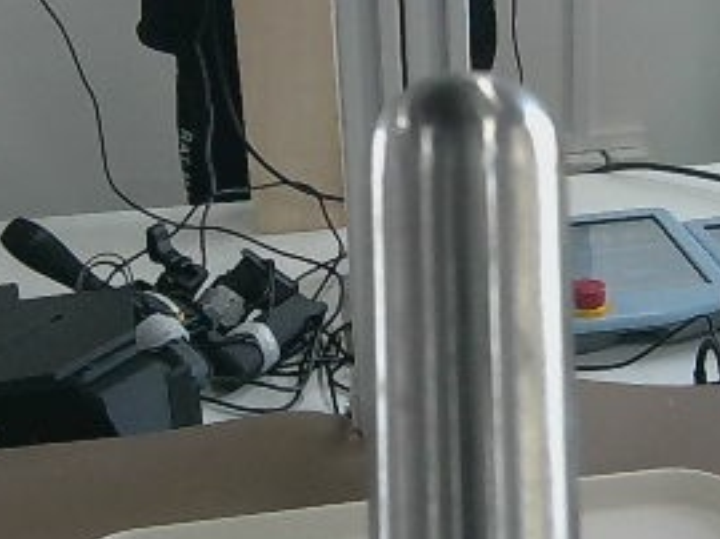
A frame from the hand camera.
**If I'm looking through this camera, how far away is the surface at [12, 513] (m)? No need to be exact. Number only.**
0.60

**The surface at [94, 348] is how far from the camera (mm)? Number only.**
722

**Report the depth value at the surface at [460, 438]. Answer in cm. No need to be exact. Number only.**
10

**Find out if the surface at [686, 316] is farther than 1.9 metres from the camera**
No.

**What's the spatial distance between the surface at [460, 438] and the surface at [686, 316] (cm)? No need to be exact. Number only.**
87

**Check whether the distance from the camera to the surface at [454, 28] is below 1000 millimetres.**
Yes.

